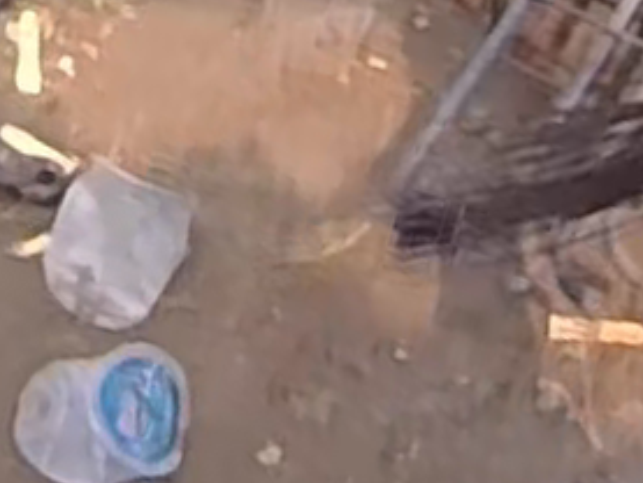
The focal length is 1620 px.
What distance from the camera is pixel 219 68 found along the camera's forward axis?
1082 mm

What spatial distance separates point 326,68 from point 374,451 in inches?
11.08

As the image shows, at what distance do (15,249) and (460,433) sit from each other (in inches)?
11.47

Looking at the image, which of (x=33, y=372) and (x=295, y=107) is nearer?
(x=33, y=372)

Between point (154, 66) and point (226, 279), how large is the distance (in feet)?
0.56

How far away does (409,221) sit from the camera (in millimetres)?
543

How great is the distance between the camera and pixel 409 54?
1.09 m

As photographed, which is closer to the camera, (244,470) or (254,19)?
(244,470)

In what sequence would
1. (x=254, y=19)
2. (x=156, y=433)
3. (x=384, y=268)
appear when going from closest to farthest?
1. (x=156, y=433)
2. (x=384, y=268)
3. (x=254, y=19)

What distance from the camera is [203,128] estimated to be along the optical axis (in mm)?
1057

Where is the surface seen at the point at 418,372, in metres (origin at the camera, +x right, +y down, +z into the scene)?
(0.058, 0.078, 0.968)

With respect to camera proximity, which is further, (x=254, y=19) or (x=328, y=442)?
(x=254, y=19)

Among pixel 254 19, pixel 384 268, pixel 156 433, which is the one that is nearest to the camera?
pixel 156 433

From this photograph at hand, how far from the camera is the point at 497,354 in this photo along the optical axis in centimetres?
98.1

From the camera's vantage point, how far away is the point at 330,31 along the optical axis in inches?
43.37

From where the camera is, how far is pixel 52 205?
0.99 m

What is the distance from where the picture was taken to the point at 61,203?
38.61 inches

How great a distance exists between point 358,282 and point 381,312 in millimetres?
25

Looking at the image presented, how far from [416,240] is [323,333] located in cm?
44.0

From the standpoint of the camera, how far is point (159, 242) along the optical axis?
965mm

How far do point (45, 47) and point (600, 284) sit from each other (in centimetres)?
39.2

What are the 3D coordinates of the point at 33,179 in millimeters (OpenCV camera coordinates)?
(-179, -39, 999)

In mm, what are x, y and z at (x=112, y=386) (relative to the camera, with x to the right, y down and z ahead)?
(-117, 82, 902)
